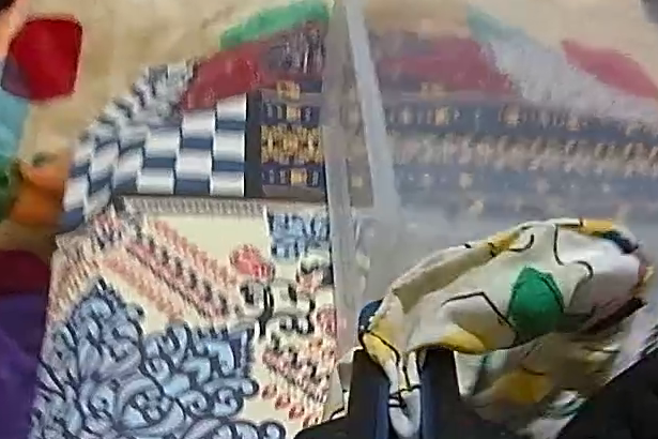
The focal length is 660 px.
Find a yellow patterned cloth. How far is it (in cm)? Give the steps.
Pixel: (534, 302)
Edges: (381, 368), (646, 279)
Size in pixels = √((646 - 381)² + (368 - 279)²) = 280 px
Physical size ≈ 5.2 cm
Depth = focal length × physical size / size in pixels = 660 × 5.2 / 280 = 12.3 cm
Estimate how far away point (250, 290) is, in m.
0.217
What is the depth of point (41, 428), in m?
0.166
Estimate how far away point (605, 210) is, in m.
0.293
